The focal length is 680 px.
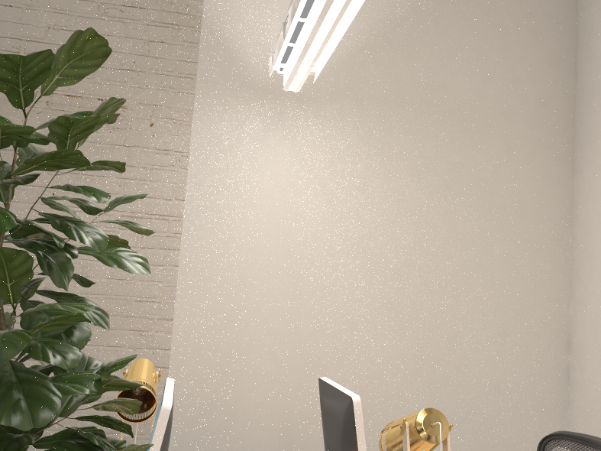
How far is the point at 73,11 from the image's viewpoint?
317 cm

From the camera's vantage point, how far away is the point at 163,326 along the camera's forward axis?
3.09 meters

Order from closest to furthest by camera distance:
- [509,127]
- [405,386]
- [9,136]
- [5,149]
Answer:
[9,136] → [5,149] → [405,386] → [509,127]

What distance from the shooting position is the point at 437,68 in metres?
3.46

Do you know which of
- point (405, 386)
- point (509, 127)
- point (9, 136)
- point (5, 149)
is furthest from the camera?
point (509, 127)

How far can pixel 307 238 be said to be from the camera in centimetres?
325

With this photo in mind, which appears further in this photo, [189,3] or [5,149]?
[189,3]

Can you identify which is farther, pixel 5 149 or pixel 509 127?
pixel 509 127

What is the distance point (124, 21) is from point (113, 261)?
2505mm

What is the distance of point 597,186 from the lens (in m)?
3.31

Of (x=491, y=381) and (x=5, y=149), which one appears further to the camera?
(x=491, y=381)

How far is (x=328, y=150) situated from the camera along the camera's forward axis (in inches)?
130

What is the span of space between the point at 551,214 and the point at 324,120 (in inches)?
50.2

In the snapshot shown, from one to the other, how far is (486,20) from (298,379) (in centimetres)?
208

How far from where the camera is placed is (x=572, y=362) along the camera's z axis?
3.39 m

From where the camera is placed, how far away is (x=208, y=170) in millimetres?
3200

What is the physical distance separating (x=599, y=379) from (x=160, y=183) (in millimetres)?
2242

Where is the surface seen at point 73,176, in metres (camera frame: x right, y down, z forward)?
(-1.03, -0.22, 3.09)

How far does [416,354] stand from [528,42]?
174 cm

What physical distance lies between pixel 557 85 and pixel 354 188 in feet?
4.11

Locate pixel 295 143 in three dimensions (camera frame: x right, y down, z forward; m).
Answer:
(-0.03, -0.40, 3.29)

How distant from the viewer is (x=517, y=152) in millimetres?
3485

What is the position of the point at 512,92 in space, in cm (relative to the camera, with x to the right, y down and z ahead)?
(110, -69, 351)
